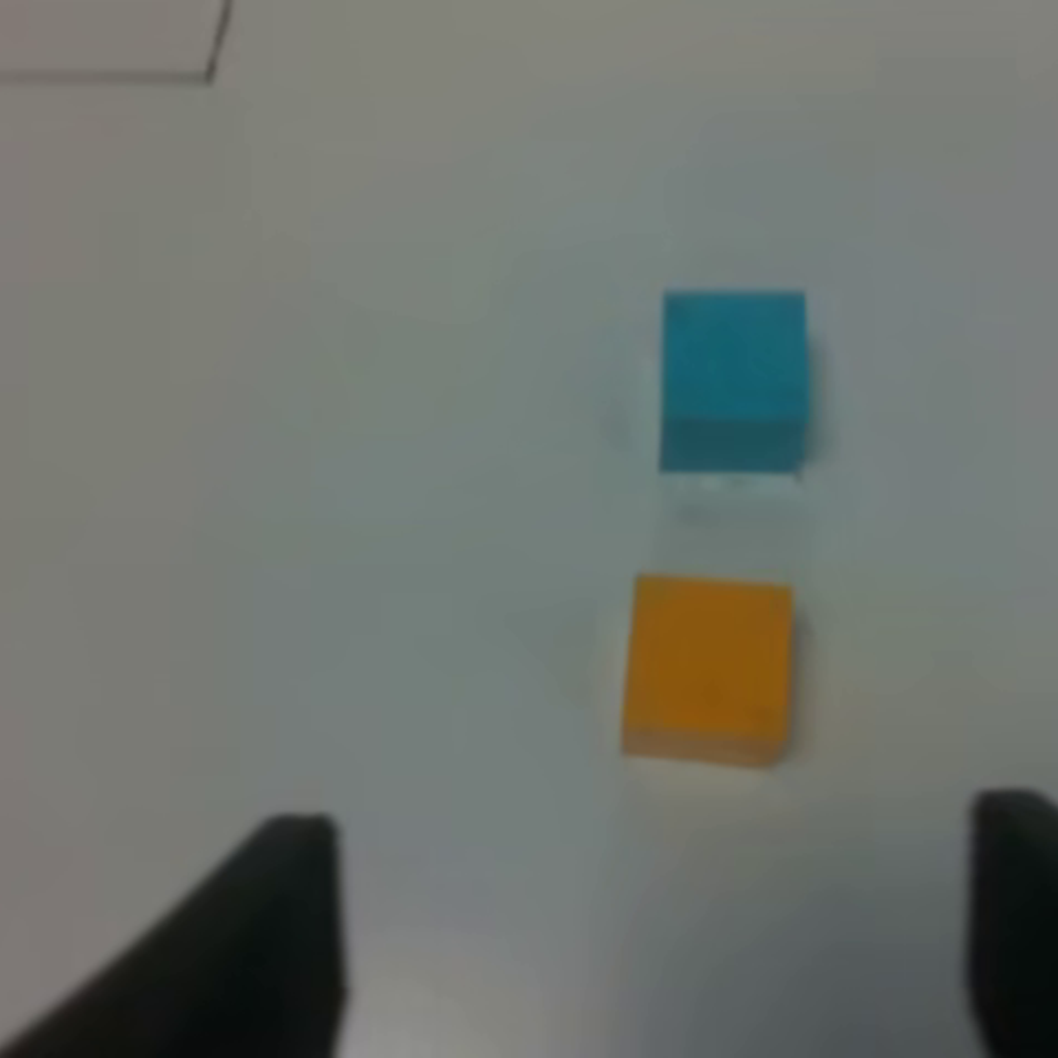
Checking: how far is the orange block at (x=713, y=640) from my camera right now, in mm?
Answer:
approx. 333 mm
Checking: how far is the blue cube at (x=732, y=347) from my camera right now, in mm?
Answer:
approx. 366 mm
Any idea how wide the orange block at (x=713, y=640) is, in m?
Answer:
approx. 0.039 m
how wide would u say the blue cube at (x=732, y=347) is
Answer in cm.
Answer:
approx. 3.8 cm
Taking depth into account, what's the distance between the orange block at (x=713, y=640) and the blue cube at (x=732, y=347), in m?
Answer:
approx. 0.084 m
